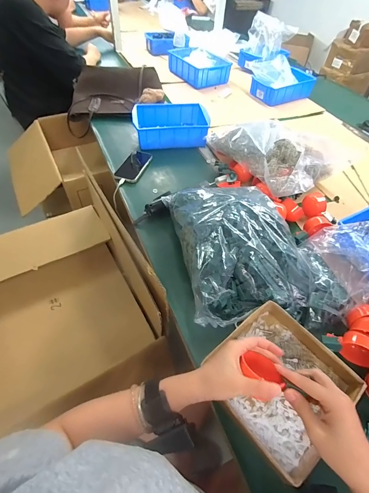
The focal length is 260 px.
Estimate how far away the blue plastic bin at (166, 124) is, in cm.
90.1
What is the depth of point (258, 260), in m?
0.506
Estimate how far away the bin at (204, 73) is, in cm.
131.3
